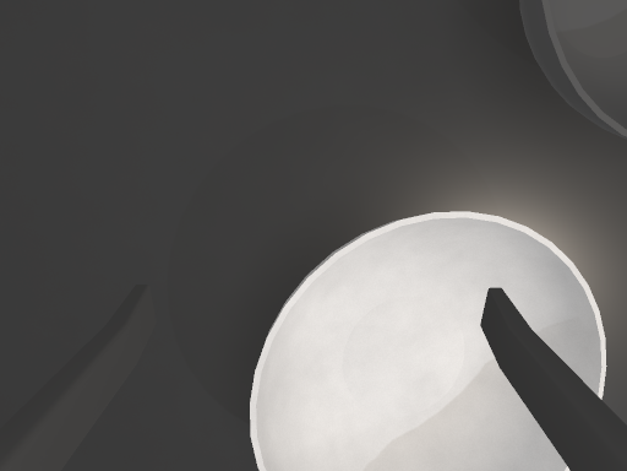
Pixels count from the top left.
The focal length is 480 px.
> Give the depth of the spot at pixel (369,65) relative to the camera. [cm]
~25.5 cm.
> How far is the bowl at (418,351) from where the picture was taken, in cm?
~28.9 cm.
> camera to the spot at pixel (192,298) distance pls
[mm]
~261 mm.
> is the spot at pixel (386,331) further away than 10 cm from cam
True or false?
True.
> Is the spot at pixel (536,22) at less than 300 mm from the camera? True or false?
True.
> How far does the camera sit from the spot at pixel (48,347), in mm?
~251 mm.
